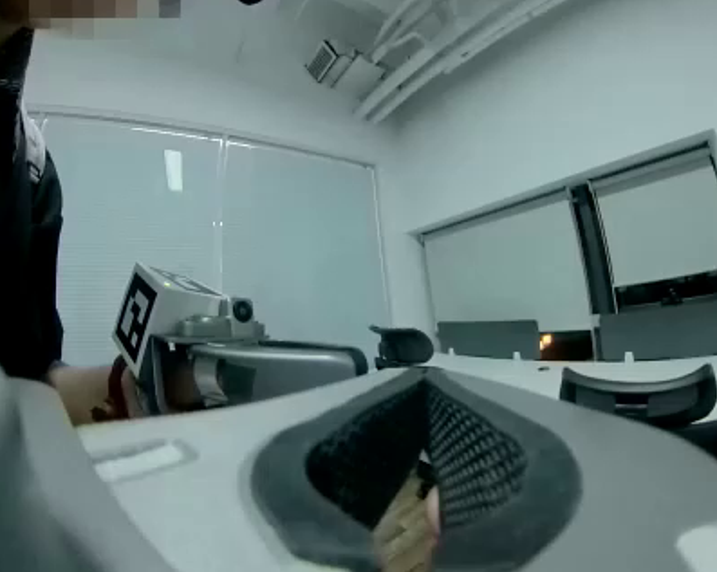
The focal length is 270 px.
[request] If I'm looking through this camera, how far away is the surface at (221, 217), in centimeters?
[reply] The depth is 162.0 centimeters.
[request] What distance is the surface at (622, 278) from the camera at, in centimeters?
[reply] It's roughly 107.5 centimeters from the lens.
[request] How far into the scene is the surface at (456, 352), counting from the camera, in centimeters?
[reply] Maybe 193.3 centimeters.
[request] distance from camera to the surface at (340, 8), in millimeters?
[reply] Depth: 1715 millimeters.
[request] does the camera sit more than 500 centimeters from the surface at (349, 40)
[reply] no
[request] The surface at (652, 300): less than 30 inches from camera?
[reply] no
